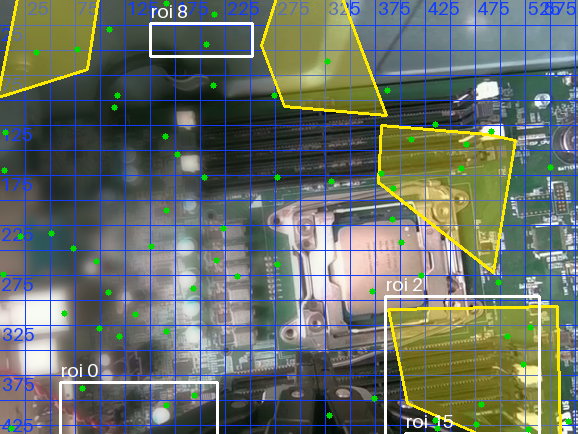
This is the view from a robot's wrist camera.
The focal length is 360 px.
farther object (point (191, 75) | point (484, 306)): Point (484, 306)
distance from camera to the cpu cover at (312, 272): 0.171m
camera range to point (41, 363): 0.143m
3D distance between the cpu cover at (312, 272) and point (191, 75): 0.104m
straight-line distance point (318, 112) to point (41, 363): 0.164m
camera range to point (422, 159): 0.180m
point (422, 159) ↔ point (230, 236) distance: 0.103m
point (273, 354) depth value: 0.175m
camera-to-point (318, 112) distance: 0.178m
